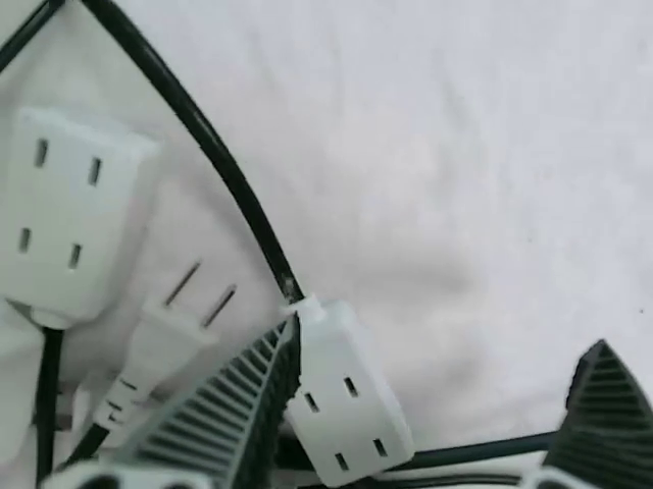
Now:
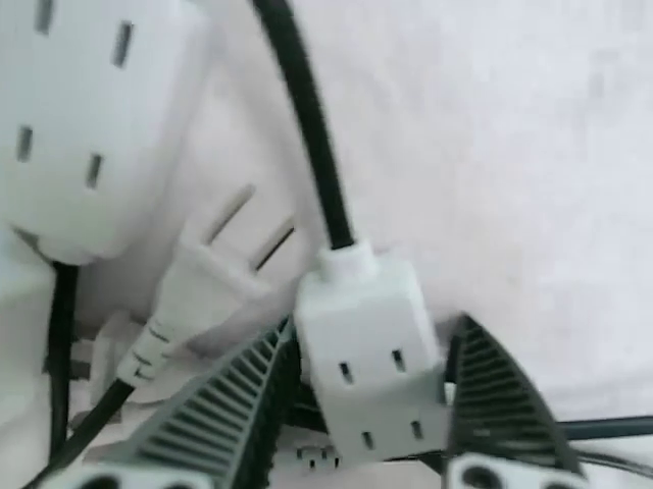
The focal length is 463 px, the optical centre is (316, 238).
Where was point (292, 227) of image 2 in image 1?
[231, 291]
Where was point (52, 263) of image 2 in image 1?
[42, 328]
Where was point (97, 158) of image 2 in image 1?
[77, 247]
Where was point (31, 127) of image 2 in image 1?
[29, 229]
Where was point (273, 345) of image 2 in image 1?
on the gripper
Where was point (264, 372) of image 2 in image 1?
on the gripper
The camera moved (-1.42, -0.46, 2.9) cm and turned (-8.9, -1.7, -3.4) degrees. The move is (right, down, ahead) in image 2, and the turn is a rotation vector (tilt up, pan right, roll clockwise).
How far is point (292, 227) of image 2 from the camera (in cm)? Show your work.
In image 1: (231, 291)
Lens distortion: small
Corrected for the turn = (231, 291) rotated by (8.9, 1.7, 3.4) degrees = (245, 214)
Shift in x = 245 − 292 = -47 px
Pixels from centre = 245 − 316 = -71 px
Depth = (focal length × move right − pixels from centre × move ahead) ÷ shift = (463 × (-1.42) − (-71) × 2.9) ÷ (-47) = (-657.46 − (-205.9)) ÷ (-47) = -451.56 ÷ (-47) = 9.6 cm
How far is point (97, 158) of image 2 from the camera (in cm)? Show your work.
In image 1: (77, 247)
Lens distortion: small
Corrected for the turn = (77, 247) rotated by (8.9, 1.7, 3.4) degrees = (94, 161)
Shift in x = 94 − 97 = -3 px, too small to triangulate
Estimated depth ≈ 8.8 cm
